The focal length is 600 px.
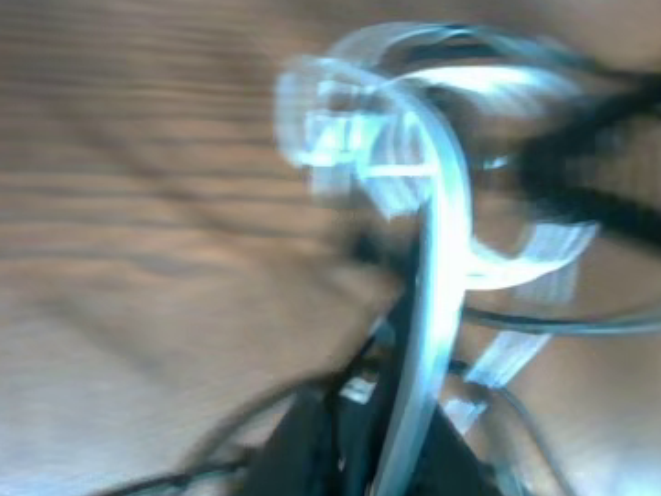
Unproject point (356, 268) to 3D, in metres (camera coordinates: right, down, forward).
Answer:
(0.015, 0.011, 0.325)

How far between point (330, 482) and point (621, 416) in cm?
41.8

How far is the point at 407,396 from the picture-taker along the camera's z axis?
0.258 feet

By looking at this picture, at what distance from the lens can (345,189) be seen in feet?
1.078

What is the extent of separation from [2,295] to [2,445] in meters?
0.057

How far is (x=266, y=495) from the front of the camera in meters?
0.065

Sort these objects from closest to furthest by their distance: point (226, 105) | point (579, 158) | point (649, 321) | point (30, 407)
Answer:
point (579, 158), point (30, 407), point (226, 105), point (649, 321)

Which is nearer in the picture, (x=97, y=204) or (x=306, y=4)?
(x=97, y=204)

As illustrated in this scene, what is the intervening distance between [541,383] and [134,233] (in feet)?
0.885

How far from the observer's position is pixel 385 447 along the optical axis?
0.075m

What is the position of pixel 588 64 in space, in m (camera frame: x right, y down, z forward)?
(0.210, -0.149, 0.463)

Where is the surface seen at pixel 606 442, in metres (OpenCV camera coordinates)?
(0.194, 0.136, 0.411)

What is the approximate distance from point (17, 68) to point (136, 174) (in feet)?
0.211

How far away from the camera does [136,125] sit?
275 mm

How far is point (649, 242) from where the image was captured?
0.490ft

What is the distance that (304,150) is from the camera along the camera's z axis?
31.9cm

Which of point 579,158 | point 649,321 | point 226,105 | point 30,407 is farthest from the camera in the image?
point 649,321

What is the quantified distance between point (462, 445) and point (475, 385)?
0.970 ft

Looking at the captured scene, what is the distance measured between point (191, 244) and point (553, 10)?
34.7 cm

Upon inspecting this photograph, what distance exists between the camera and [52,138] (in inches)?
10.11

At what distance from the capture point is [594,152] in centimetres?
16.1

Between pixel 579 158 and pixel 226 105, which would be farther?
pixel 226 105

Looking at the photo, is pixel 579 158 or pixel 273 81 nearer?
pixel 579 158
